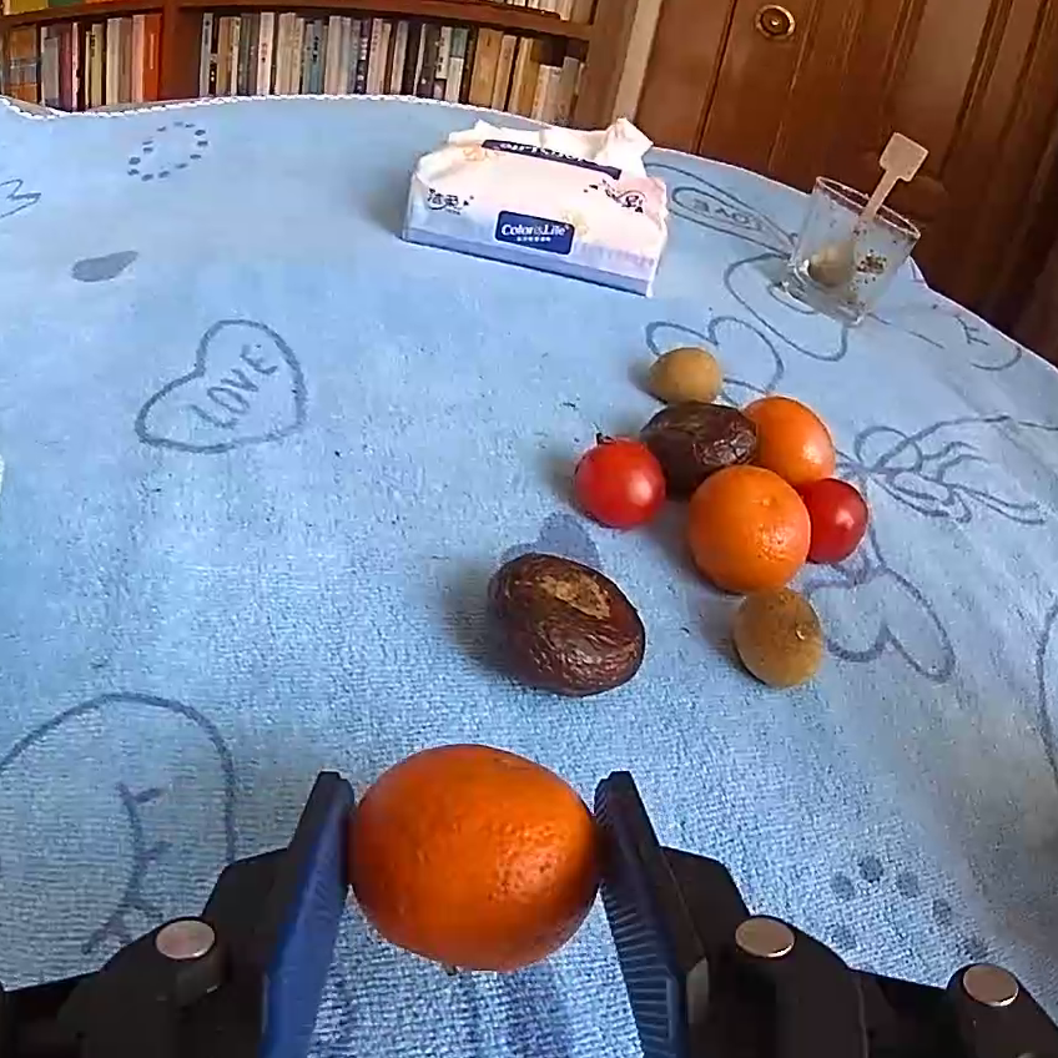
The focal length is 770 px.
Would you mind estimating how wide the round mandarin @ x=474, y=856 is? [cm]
About 3.8 centimetres, judging by the image.
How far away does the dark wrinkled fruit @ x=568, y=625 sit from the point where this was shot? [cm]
17.6 centimetres or so.
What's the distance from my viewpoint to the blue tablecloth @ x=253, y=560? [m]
I'd say 0.203 metres.
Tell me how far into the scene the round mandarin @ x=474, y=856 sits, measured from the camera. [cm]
Somewhere near 10.2 centimetres.
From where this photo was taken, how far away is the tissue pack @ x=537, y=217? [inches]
13.2 inches.
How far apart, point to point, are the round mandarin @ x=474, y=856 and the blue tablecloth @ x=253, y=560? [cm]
I'd say 12.6 centimetres.
